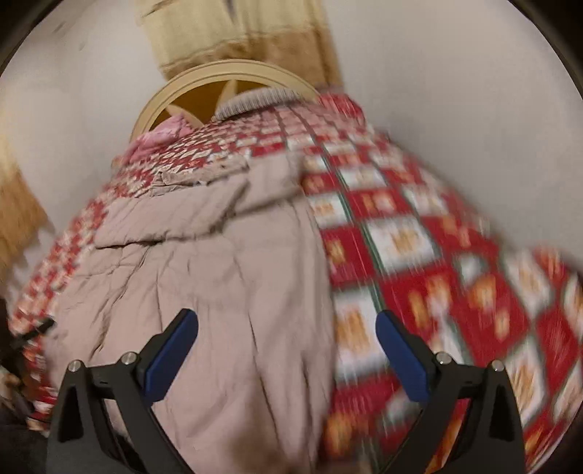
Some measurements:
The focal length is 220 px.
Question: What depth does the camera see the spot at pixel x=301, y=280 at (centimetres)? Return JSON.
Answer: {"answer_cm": 20.5}

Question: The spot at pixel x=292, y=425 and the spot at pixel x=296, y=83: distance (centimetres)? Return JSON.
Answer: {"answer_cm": 195.1}

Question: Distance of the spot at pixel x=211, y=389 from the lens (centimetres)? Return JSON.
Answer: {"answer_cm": 12.8}

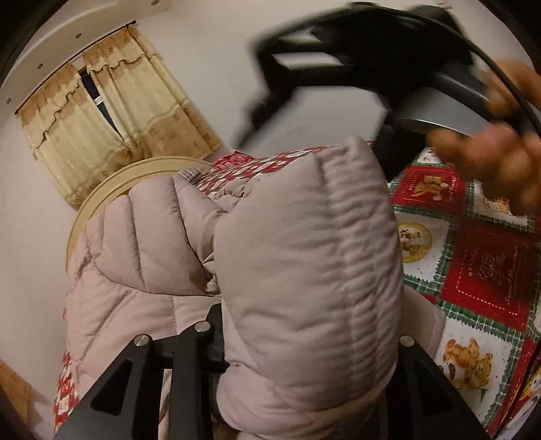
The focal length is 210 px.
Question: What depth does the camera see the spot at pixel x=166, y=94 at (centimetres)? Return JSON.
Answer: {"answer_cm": 135.0}

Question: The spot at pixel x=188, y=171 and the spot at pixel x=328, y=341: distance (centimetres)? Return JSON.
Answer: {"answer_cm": 149.9}

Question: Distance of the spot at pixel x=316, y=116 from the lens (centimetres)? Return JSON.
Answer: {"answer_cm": 138.4}

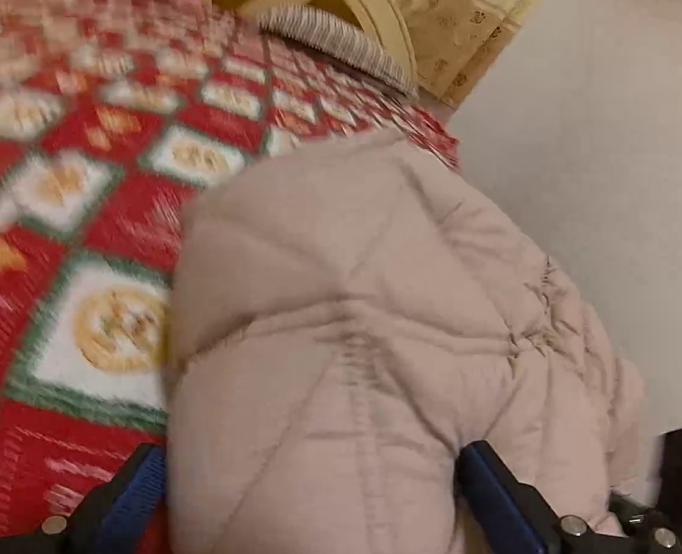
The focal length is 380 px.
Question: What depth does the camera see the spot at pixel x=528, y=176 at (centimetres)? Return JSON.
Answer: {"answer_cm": 177.4}

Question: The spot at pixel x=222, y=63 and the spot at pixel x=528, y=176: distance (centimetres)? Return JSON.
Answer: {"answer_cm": 179.8}

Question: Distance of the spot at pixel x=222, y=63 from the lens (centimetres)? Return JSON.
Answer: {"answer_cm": 40.1}

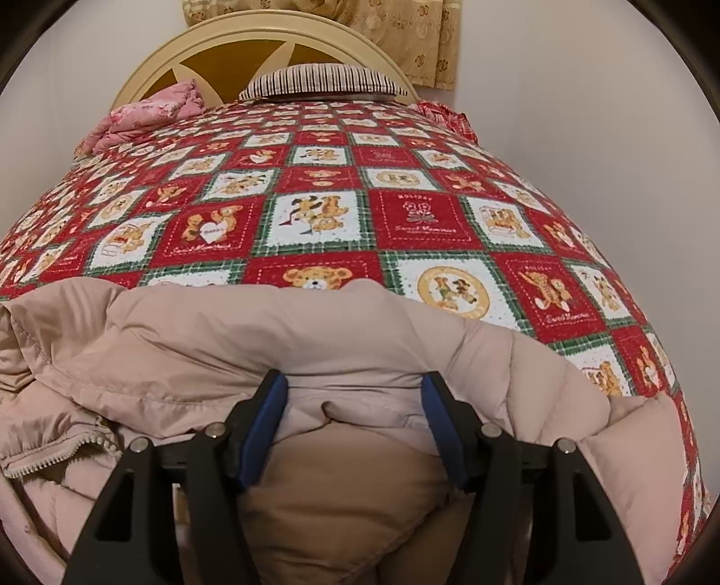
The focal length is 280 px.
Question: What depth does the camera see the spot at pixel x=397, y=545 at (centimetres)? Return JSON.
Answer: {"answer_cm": 7.4}

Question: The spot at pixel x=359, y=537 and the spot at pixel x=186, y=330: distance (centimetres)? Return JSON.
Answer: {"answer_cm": 11.1}

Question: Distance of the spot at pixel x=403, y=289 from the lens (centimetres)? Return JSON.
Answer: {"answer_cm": 17.2}

